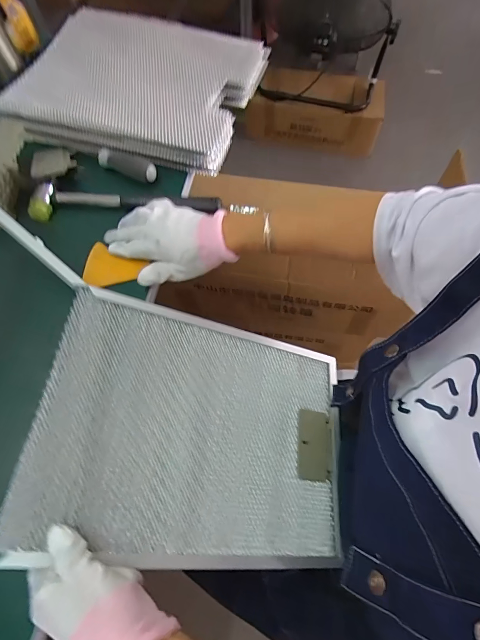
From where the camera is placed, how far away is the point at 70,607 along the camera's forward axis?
24.4 cm

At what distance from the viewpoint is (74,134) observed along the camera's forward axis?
513 millimetres

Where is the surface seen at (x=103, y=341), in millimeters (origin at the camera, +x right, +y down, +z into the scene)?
(-149, 24, 380)

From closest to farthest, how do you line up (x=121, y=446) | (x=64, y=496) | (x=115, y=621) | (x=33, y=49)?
(x=115, y=621)
(x=64, y=496)
(x=121, y=446)
(x=33, y=49)

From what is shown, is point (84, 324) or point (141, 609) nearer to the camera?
point (141, 609)

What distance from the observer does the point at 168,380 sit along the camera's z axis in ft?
1.28

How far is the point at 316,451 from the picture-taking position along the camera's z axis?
0.42 meters

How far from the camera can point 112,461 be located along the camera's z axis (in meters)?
0.34

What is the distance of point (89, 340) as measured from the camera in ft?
1.23

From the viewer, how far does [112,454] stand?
340 mm

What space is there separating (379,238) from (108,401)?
13.30 inches

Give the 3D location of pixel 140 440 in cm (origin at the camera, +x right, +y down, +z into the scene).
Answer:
(-10.4, 12.6, 35.5)

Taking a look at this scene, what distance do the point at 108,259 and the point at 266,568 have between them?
0.39 meters

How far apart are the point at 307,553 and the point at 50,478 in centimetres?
27.3

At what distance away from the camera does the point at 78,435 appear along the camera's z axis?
33.8 cm

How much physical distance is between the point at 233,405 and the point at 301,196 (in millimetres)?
510

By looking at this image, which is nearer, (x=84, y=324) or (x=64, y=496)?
(x=64, y=496)

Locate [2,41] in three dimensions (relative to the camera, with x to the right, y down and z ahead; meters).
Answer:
(-0.365, -0.428, 0.568)

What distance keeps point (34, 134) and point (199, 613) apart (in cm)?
72.5

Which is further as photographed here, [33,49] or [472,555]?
[33,49]

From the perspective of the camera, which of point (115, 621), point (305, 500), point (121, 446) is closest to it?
point (115, 621)

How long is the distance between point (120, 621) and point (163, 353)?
240mm

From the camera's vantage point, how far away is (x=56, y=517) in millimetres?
295
